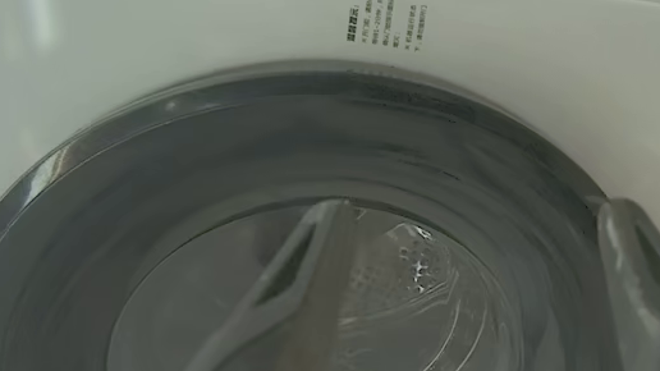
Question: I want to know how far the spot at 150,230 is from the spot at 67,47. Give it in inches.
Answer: 4.7 inches

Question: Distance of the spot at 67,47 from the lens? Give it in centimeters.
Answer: 42.5 centimeters

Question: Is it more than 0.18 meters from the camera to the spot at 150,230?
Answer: Yes

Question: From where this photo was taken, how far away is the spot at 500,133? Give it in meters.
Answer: 0.397 meters

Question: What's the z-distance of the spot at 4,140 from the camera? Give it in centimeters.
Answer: 44.7 centimeters

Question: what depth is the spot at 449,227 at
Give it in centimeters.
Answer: 44.2 centimeters

